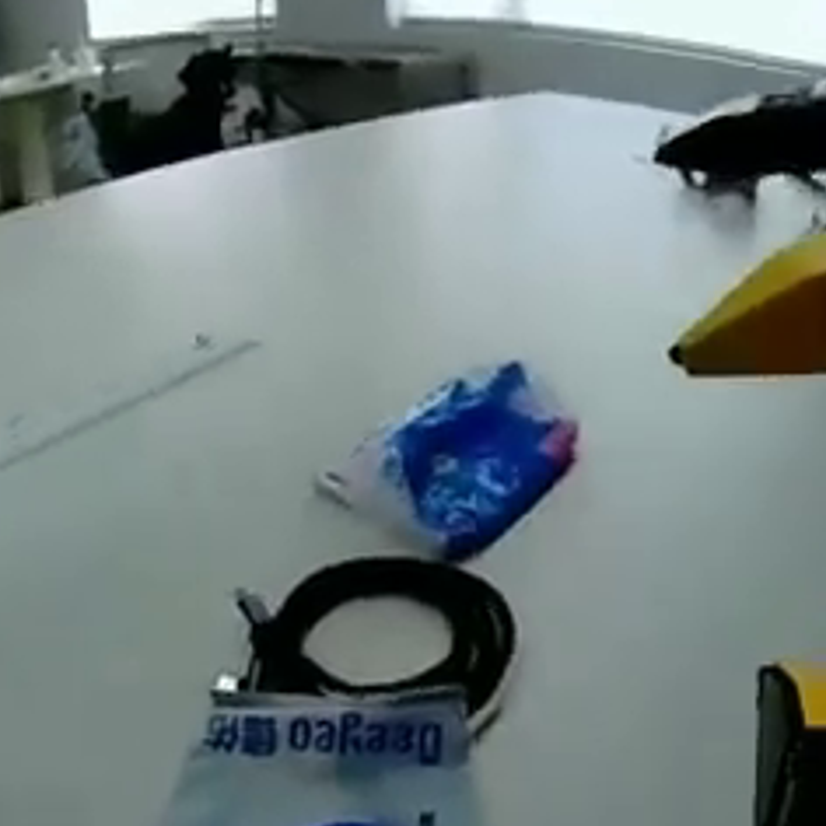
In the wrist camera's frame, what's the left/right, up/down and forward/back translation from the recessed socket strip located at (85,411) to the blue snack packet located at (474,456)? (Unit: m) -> 0.250m to the right; 0.020m down; 0.088m back
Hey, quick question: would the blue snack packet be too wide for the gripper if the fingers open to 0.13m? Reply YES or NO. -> NO
